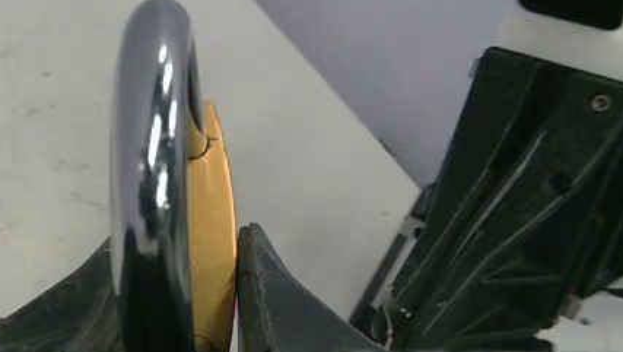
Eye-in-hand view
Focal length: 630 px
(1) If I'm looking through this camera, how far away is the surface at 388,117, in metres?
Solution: Roughly 0.81 m from the viewpoint.
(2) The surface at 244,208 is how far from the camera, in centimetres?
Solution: I'd say 57 cm.
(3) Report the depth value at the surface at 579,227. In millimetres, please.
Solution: The camera is 248 mm from the surface at 579,227.
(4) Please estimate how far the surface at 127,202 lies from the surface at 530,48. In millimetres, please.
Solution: About 230 mm.
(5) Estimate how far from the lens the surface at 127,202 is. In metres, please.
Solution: Estimated at 0.07 m.
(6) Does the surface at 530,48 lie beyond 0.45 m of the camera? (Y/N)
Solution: N
